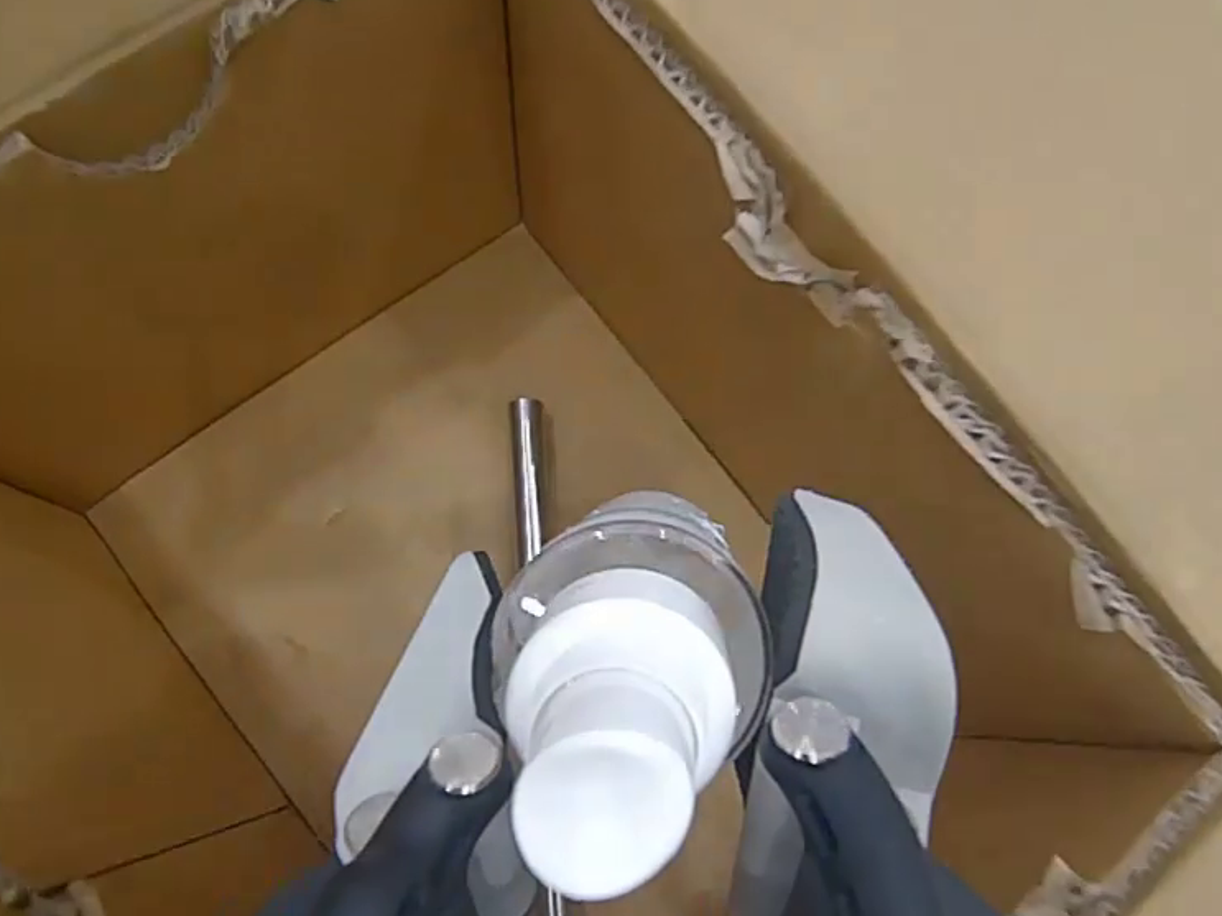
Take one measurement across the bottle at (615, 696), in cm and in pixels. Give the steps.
Physical size ≈ 3.3 cm
Edges: (499, 711), (767, 677)
Apparent size = sqrt((767 - 499)^2 + (711 - 677)^2) = 270 px
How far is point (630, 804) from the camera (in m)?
0.071
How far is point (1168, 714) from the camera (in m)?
0.197
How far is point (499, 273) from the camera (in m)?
0.345
